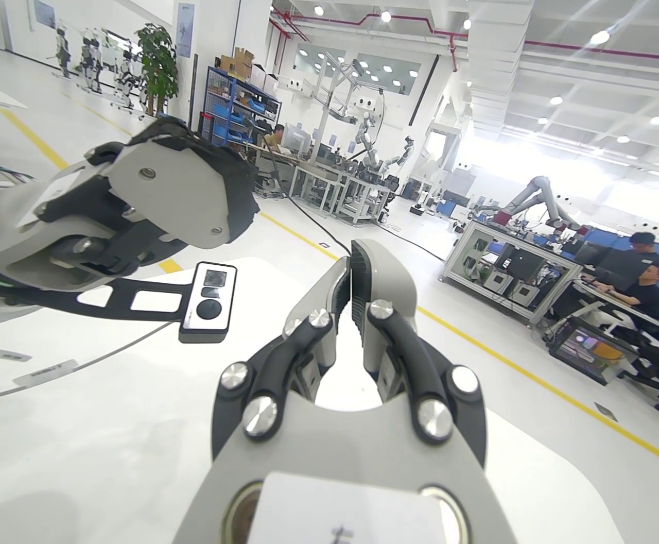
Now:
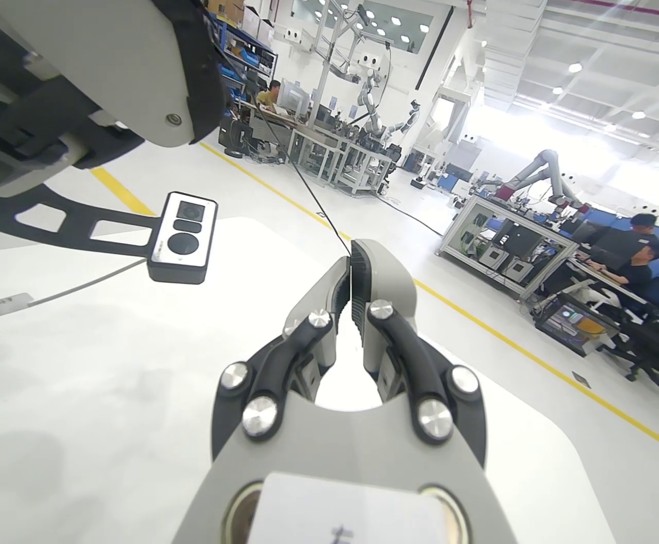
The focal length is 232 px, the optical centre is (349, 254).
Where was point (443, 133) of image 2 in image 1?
[437, 163]
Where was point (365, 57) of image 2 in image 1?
[361, 100]
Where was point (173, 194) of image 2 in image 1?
[201, 264]
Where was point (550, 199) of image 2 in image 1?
[547, 222]
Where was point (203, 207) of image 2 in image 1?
[225, 273]
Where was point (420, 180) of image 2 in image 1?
[419, 207]
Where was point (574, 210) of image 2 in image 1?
[573, 232]
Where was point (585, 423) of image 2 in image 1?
[613, 460]
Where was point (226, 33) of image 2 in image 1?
[236, 86]
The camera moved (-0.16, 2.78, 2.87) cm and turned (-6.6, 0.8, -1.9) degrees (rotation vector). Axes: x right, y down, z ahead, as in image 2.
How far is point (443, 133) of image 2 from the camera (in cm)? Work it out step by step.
Match in image 1: (437, 163)
Lens distortion: small
With the camera's turn undone = (437, 163) rotated by (6.6, -0.8, 1.9) degrees = (441, 134)
Parallax in x = 441 - 443 = -2 px, too small to triangulate
Depth by eye ≈ 576.4 cm
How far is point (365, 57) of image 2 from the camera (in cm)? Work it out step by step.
Match in image 1: (361, 100)
Lens distortion: small
With the camera's turn undone = (361, 100) rotated by (6.6, -0.8, 1.9) degrees = (365, 59)
Parallax in y = 59 - 57 = 2 px, too small to triangulate
Depth by eye ≈ 387.6 cm
